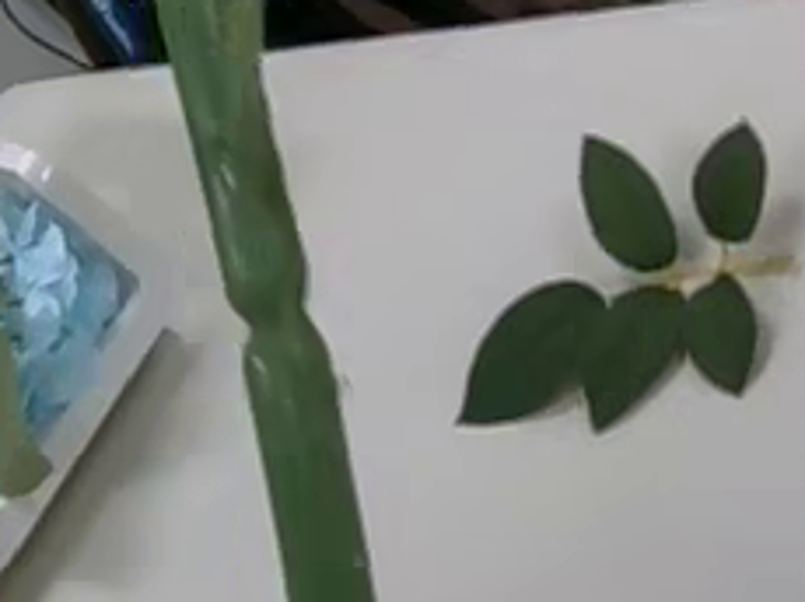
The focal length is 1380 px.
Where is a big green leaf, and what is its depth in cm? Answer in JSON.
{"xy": [540, 348], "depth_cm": 52.6}
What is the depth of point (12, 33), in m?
2.70
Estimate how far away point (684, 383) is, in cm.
48.5
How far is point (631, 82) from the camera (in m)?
0.60
